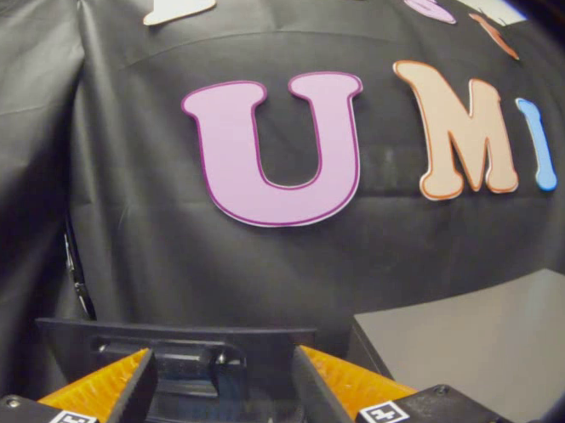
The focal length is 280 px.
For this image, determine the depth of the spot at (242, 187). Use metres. about 0.469 metres
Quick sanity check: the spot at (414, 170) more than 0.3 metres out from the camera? yes
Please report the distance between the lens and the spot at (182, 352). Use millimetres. about 245 millimetres
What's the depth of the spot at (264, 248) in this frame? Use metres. about 0.482 metres
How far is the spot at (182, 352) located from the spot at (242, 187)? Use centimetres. about 31.5 centimetres
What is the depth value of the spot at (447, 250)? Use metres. about 0.472 metres
